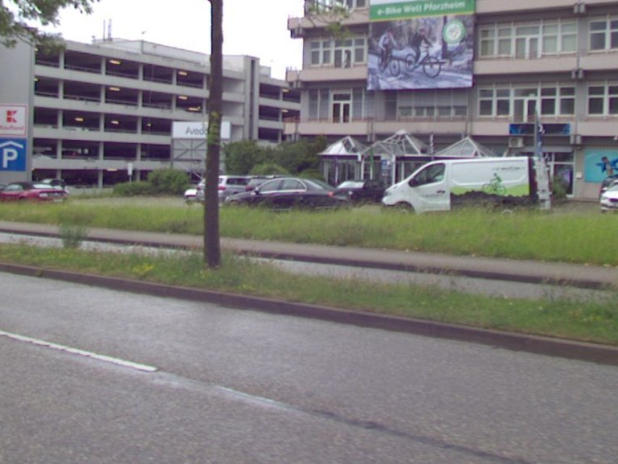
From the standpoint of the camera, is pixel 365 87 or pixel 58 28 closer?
pixel 58 28

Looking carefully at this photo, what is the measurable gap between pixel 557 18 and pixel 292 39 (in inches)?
850

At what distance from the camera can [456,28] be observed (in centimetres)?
5771

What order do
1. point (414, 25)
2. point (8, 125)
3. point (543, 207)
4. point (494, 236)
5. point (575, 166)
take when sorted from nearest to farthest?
1. point (494, 236)
2. point (543, 207)
3. point (414, 25)
4. point (575, 166)
5. point (8, 125)

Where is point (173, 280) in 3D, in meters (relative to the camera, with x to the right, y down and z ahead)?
(-1.90, 0.66, 11.26)

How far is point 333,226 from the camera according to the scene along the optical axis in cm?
2124

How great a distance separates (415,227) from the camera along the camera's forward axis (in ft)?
68.2

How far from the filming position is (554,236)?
18021mm

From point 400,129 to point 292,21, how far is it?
13.2 metres

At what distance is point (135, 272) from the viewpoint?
41.1ft

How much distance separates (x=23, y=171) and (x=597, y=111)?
50.2 meters

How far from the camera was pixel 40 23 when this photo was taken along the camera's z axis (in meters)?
21.3

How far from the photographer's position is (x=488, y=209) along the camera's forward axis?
66.8ft

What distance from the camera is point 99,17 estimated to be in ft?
67.1

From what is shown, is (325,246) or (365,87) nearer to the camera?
(325,246)

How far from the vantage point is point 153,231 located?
23.4 m

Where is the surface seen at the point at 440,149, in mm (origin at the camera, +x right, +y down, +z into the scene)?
(9736, -5987, 60127)

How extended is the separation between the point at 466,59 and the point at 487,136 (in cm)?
558

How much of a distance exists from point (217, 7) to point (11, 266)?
5792 millimetres

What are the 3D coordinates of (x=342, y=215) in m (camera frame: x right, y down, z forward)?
(0.95, -0.49, 23.12)

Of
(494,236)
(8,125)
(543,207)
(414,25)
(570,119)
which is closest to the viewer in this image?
(494,236)

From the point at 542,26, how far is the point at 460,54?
5.75 metres

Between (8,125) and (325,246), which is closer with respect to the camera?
(325,246)
